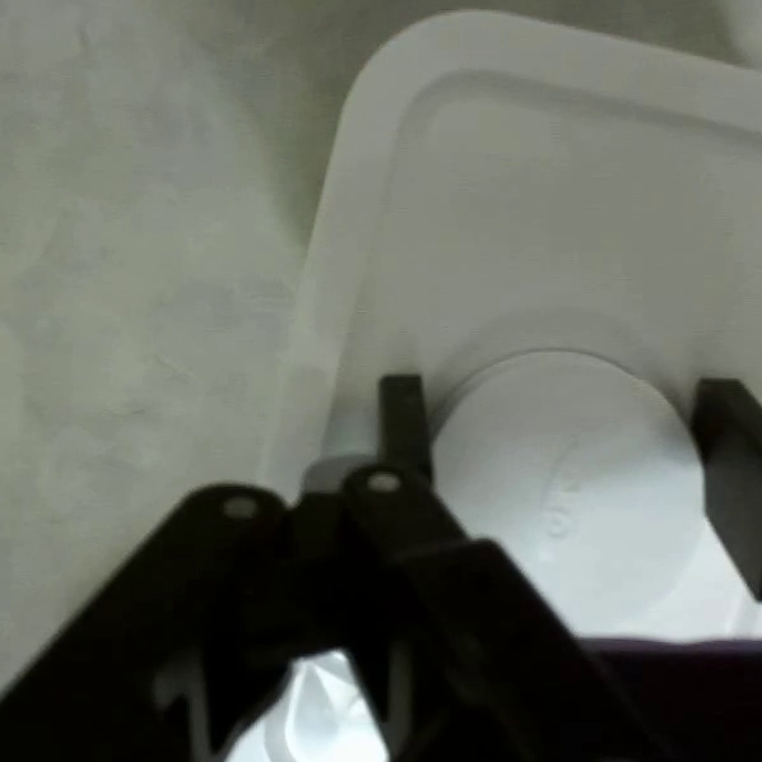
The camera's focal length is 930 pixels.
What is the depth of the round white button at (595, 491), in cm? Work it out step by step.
True size ~ 5.1 cm
Edges: (476, 380), (684, 574)
Size in the image = sqrt((684 - 476)**2 + (574 - 380)**2) = 284 px
Distance from the camera = focal length * true size / size in the image = 930 * 5.1 / 284 = 16.7 cm
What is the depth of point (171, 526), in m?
0.113
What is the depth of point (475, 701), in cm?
8.2
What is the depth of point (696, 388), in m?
0.169
